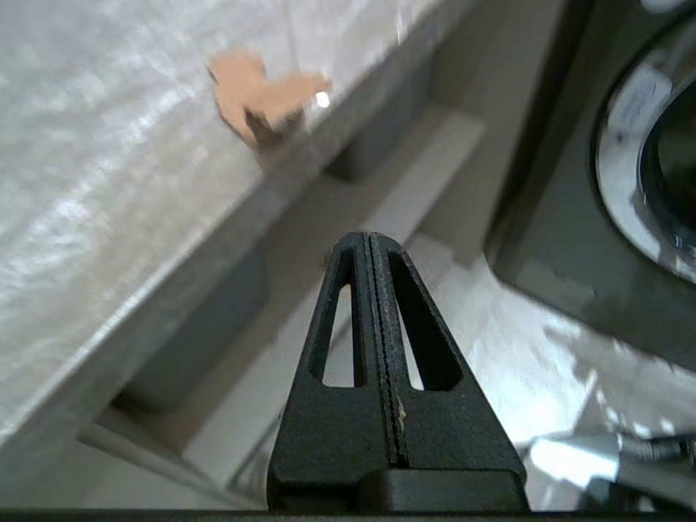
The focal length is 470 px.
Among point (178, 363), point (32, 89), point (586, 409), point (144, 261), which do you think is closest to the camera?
point (144, 261)

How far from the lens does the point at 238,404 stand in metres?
0.644

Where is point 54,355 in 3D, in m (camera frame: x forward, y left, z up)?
(0.184, 0.118, -0.038)

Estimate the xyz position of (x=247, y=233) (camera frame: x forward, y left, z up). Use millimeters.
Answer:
(238, 51, 14)

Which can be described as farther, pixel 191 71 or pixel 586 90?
pixel 586 90

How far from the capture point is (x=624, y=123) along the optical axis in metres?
0.651

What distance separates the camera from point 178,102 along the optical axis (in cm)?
28.2

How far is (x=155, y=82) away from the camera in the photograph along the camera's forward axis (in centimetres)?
29.6

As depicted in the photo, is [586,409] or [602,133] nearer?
[602,133]

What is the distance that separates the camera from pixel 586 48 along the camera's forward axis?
2.025 feet

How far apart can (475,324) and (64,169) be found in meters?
0.951

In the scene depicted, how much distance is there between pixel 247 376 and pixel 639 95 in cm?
63.5

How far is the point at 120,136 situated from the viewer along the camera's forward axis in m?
0.264

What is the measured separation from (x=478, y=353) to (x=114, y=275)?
93.2 cm

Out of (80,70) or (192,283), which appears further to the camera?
(80,70)

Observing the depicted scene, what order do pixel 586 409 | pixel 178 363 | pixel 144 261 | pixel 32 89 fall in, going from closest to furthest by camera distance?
pixel 144 261 → pixel 32 89 → pixel 178 363 → pixel 586 409

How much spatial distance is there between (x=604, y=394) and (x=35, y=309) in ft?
3.389

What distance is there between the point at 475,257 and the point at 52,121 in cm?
96.5

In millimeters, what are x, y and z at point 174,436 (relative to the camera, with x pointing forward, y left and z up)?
(624, 234, -237)

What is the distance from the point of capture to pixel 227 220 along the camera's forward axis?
0.227m

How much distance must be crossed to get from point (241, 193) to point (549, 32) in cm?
58.3

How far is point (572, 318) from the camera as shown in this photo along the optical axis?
104.9 centimetres

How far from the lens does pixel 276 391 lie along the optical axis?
0.650 metres
